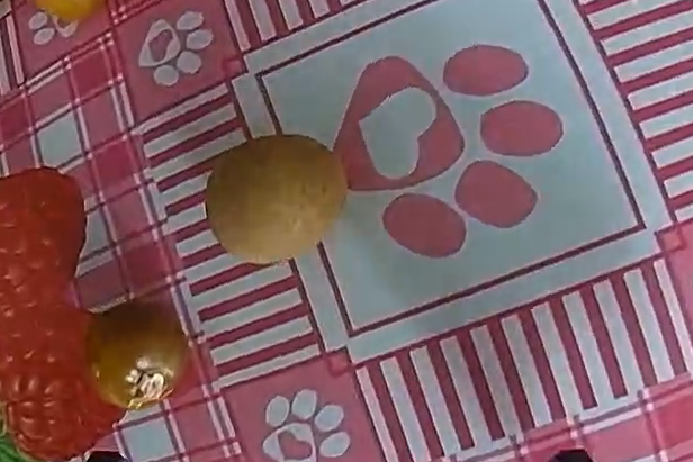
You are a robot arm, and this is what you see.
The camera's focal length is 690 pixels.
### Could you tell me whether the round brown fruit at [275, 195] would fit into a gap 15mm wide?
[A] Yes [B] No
B

